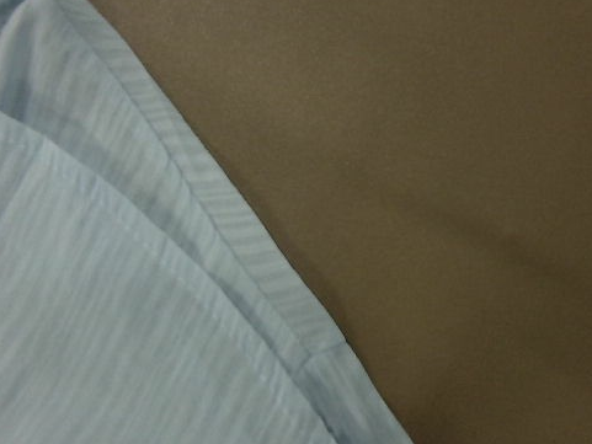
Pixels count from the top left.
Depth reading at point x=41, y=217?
The depth of point x=41, y=217 is 7.2 inches.
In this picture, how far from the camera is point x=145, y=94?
The camera sees point x=145, y=94 at a depth of 7.2 inches.
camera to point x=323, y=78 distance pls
Measured from the camera, point x=323, y=78 is 6.8 inches away.
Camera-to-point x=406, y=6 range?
The z-distance from the camera to point x=406, y=6 is 6.7 inches.
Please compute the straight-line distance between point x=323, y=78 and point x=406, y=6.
The 3D distance between point x=323, y=78 and point x=406, y=6 comes to 1.3 inches.
